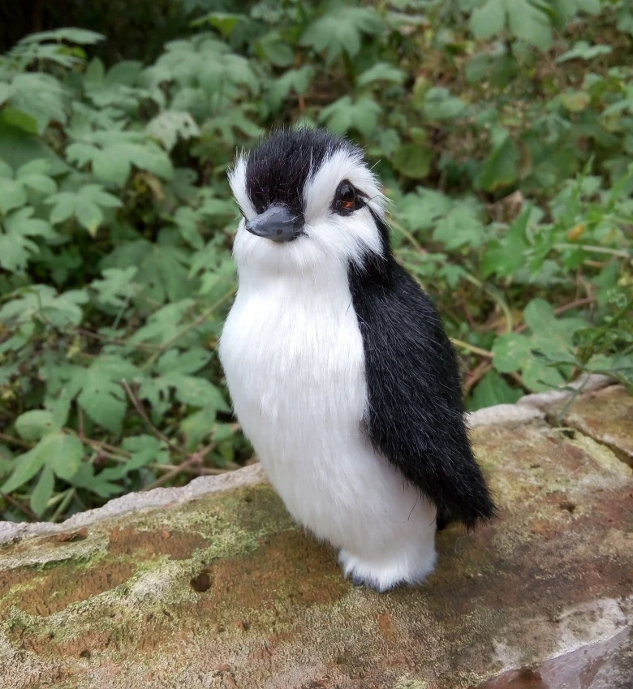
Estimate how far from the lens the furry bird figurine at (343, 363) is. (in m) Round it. ~0.31 m
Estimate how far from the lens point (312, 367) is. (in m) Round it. ~0.31 m
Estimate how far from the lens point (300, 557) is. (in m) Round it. ~0.38 m
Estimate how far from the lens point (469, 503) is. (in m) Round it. ~0.33 m
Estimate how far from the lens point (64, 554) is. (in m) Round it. ~0.37 m
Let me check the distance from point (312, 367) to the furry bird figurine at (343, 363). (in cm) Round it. ~1 cm
